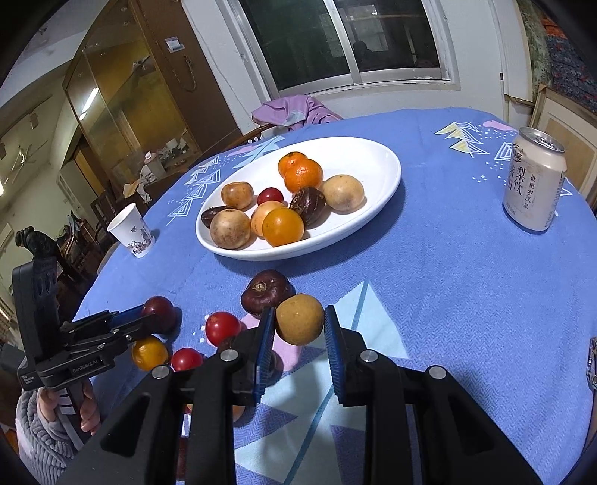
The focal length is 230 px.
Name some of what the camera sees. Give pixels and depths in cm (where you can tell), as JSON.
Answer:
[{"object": "drink can", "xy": [533, 183]}, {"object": "small tan fruit", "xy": [299, 318], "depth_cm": 10.7}]

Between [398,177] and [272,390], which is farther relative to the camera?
[398,177]

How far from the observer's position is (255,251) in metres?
0.182

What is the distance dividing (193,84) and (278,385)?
1.423 m

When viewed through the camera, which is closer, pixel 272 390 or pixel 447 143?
pixel 272 390

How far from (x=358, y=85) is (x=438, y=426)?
1.429m

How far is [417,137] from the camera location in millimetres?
317

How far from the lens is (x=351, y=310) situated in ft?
0.541

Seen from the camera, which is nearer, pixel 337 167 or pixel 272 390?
pixel 272 390

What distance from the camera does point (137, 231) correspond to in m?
0.327

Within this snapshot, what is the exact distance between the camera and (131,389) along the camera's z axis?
0.164 m

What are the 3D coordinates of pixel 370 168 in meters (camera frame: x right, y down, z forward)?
(0.089, -0.109, 0.267)

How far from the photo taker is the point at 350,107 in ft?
3.538

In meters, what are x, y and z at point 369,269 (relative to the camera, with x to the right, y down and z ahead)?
(0.058, 0.013, 0.184)

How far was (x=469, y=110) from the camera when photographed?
1.083 feet

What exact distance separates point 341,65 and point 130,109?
4.407 feet

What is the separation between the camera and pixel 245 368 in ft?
0.232

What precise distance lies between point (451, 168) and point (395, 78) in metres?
1.180
